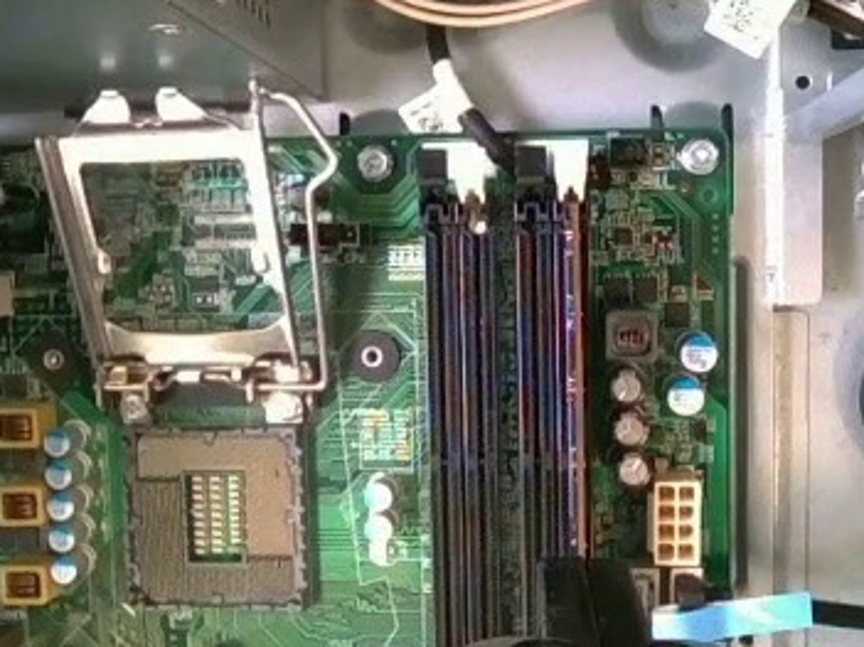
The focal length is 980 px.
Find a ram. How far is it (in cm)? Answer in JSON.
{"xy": [579, 389], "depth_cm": 20.8}
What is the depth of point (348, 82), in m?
0.23
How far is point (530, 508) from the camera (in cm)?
21.5
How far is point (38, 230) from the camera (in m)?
0.22
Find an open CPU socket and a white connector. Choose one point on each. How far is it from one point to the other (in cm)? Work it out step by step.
Open CPU socket: pixel (210, 510), depth ≈ 22.4 cm
White connector: pixel (665, 520), depth ≈ 21.0 cm
Offset in the image plane ≈ 10.3 cm
Depth offset = 22.4 − 21.0 = 1.4 cm
Distance = √(offset in the image plane² + depth offset²) = √(10.3² + 1.4²) = 10.4 cm
